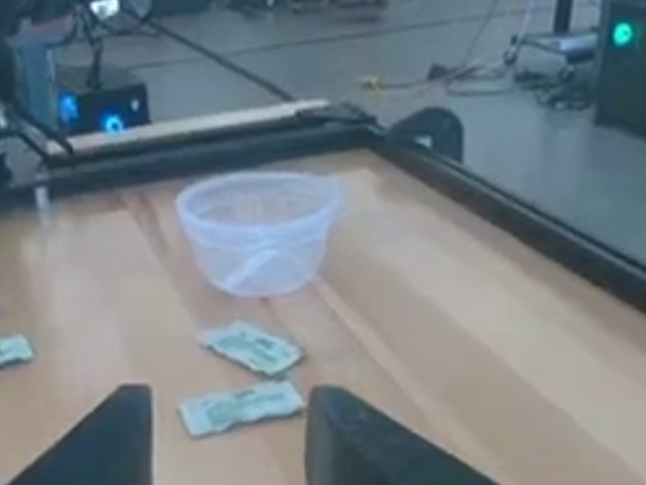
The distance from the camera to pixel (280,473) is 15.1 inches.
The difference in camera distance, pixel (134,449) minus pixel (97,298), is -18.4 inches.
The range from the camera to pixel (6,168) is 28.1 inches.
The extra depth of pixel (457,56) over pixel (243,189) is 163.8 inches.
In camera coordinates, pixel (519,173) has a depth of 140.3 inches.
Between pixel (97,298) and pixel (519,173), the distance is 124.4 inches.
